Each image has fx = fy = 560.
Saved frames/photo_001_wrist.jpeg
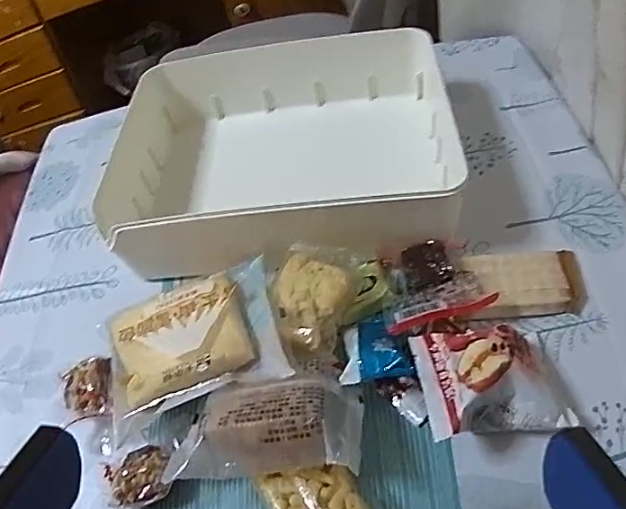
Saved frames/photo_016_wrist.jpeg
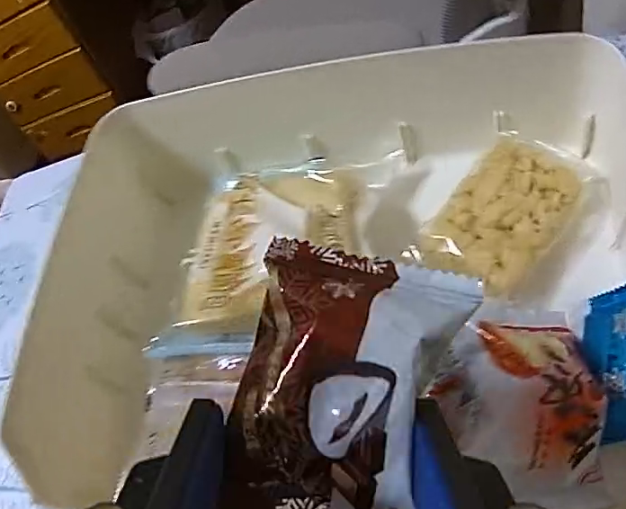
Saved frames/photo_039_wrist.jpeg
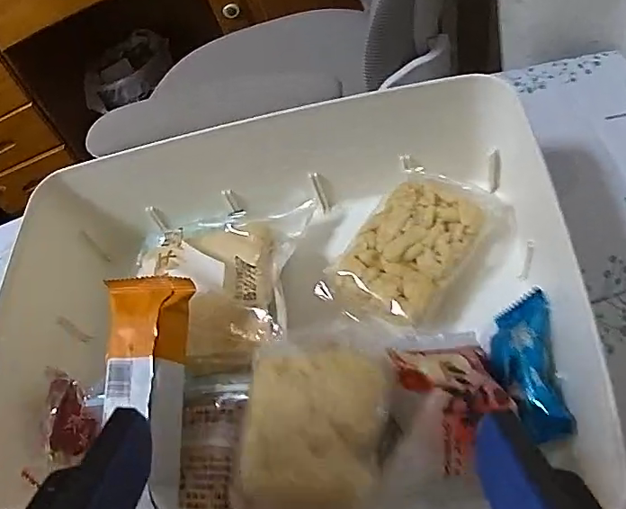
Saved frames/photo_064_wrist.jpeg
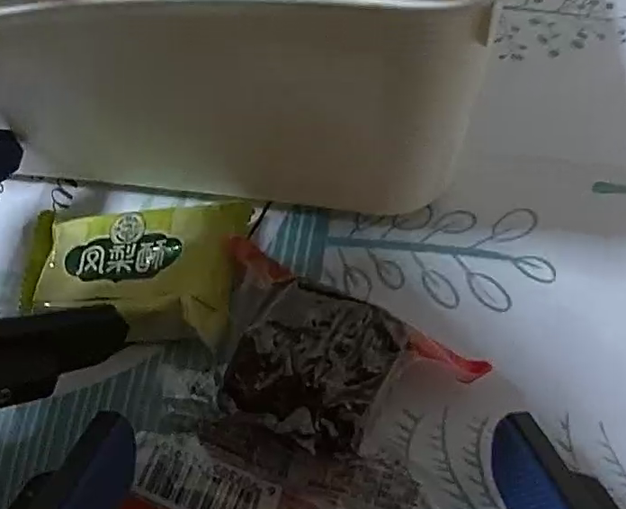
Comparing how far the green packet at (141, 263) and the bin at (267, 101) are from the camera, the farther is the green packet.
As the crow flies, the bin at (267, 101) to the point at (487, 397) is 9.5 cm.
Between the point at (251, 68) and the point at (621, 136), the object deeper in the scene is the point at (621, 136).
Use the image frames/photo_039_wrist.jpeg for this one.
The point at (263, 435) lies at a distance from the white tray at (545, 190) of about 16.7 cm.
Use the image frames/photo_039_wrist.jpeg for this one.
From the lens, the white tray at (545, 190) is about 24.1 cm away.
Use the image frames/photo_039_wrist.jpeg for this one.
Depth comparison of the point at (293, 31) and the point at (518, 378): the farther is the point at (293, 31).
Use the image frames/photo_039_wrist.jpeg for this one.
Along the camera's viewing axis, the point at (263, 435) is 21.4 cm out.
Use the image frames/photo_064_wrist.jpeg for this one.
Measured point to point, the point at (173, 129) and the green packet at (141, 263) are 3.8 cm apart.
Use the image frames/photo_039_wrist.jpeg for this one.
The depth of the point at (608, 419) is 17.6 cm.
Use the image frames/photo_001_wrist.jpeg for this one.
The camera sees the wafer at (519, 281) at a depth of 42.0 cm.
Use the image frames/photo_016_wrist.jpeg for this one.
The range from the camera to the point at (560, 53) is 26.3 cm.
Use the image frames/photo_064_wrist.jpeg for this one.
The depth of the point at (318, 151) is 14.0 cm.
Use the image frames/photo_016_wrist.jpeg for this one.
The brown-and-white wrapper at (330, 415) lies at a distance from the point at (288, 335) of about 2.0 cm.
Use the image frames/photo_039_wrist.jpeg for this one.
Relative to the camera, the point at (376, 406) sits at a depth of 21.4 cm.
